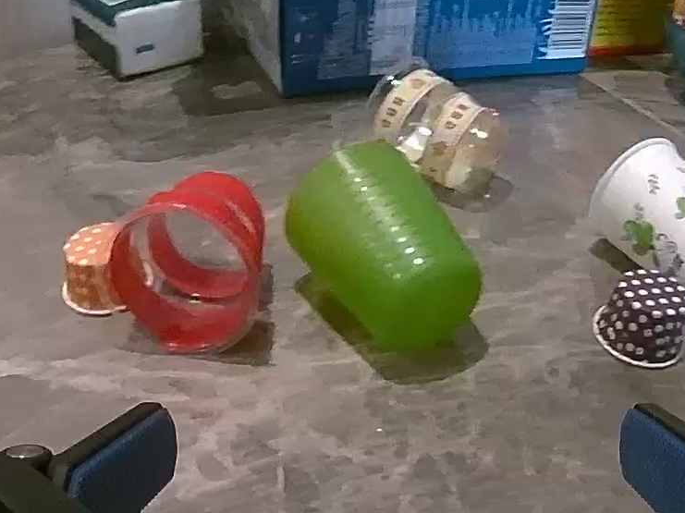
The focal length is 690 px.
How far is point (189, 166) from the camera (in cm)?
43.5
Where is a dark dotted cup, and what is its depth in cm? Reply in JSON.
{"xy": [640, 323], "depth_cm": 30.5}
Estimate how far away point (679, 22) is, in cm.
56.4
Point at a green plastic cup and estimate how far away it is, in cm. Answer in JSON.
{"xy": [362, 219], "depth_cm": 29.7}
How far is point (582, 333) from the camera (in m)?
0.33
